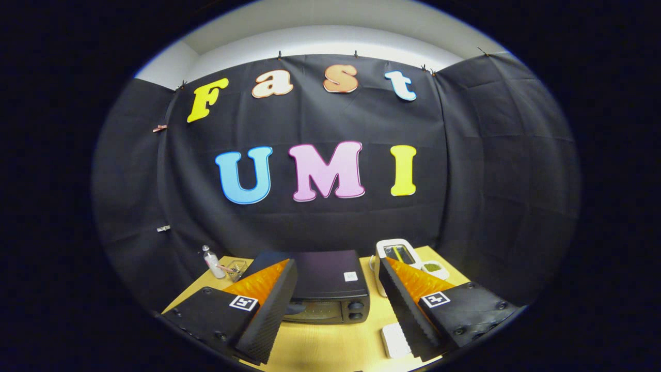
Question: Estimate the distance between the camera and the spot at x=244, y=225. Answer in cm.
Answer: 79.9

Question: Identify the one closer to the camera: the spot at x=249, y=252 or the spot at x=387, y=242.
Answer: spot at x=387, y=242

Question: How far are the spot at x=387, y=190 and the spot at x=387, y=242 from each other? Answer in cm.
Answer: 39.0

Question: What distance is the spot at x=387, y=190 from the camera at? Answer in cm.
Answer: 86.3

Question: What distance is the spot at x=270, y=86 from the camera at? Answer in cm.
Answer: 73.3

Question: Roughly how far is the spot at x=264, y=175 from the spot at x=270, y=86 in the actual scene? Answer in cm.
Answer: 61.0

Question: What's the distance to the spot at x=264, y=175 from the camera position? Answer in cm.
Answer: 79.2

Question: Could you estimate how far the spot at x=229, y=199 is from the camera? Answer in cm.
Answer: 77.6

